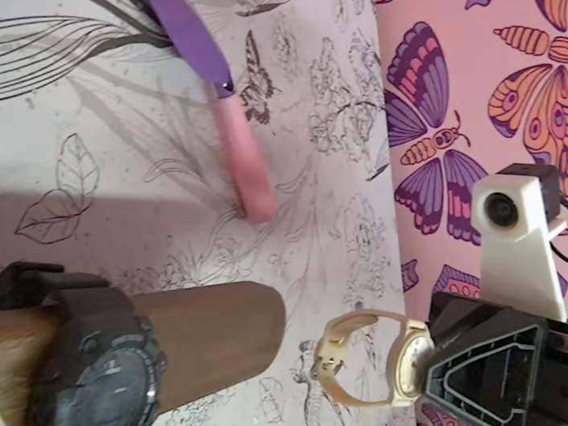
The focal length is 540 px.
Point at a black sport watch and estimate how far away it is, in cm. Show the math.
Position in the image: (92, 413)
Endpoints: (36, 379), (156, 340)
Span in pixels = sqrt((156 - 36)^2 + (379 - 340)^2) = 126 px
Physical span: about 4.2 cm
Distance = focal length * physical span / span in pixels = 540 * 4.2 / 126 = 18.0 cm
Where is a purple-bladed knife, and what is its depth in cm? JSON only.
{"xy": [193, 42], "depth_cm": 37.3}
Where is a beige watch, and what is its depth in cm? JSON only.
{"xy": [413, 346], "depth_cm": 27.0}
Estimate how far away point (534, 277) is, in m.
0.321
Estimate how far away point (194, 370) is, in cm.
25.7
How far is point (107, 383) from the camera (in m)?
0.187
